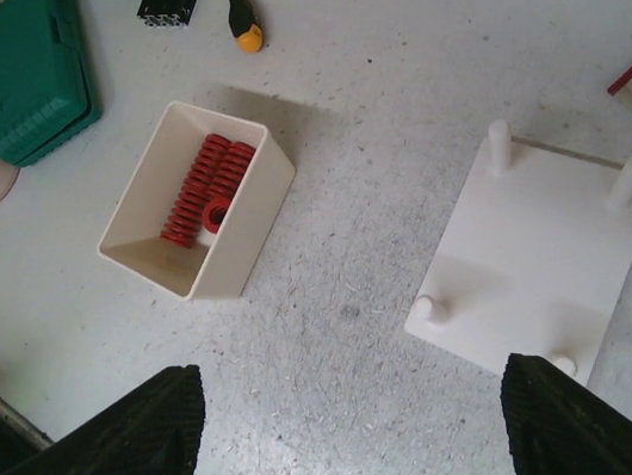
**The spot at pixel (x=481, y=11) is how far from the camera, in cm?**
Around 38.5 centimetres

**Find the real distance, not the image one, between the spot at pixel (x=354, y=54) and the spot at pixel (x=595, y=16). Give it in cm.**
Around 20.0 centimetres

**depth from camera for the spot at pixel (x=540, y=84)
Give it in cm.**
Around 35.0 centimetres

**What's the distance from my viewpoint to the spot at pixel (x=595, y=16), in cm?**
Around 34.6 centimetres

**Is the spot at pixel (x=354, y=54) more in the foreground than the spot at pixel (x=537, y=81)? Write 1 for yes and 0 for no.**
0

